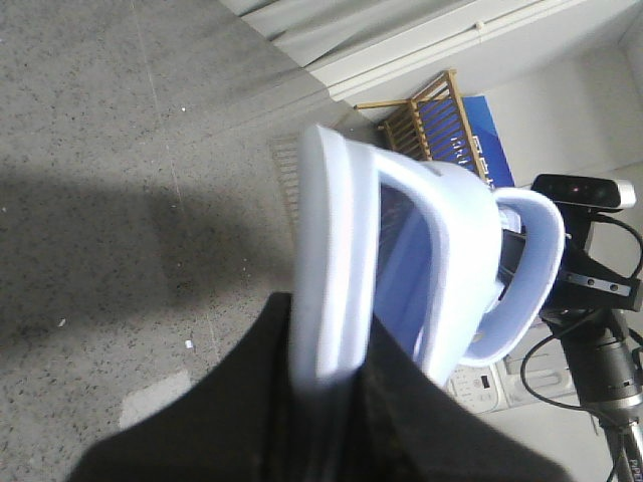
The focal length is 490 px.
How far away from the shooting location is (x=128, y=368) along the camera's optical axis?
0.35 meters

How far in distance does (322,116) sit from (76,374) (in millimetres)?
801

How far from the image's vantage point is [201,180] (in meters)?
0.52

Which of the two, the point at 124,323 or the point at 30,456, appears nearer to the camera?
the point at 30,456

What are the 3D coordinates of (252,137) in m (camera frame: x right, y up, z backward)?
(-0.095, 0.112, -0.674)

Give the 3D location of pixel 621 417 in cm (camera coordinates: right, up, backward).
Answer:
(27.7, -18.4, -45.8)

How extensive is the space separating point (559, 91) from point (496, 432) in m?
1.71

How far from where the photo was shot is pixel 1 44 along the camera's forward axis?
336 millimetres

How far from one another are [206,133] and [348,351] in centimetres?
50.5

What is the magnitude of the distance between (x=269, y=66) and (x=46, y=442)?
2.202 feet

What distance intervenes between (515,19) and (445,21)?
0.18 metres

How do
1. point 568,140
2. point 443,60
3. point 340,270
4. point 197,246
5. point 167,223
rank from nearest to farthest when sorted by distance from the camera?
point 340,270, point 167,223, point 197,246, point 443,60, point 568,140

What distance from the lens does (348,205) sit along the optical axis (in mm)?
94

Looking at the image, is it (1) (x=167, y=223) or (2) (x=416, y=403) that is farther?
(1) (x=167, y=223)

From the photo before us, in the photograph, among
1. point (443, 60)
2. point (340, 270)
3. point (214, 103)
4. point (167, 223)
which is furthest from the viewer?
point (443, 60)

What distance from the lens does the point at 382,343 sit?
9.3 centimetres

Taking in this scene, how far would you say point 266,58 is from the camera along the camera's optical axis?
0.82m

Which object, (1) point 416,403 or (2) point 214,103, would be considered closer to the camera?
(1) point 416,403

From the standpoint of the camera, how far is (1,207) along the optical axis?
29.9 centimetres

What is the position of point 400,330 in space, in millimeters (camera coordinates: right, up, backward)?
(26, -37, -165)

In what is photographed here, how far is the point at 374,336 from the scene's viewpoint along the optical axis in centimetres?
9.6

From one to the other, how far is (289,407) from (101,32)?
1.469ft

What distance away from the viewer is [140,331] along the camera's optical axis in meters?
0.37
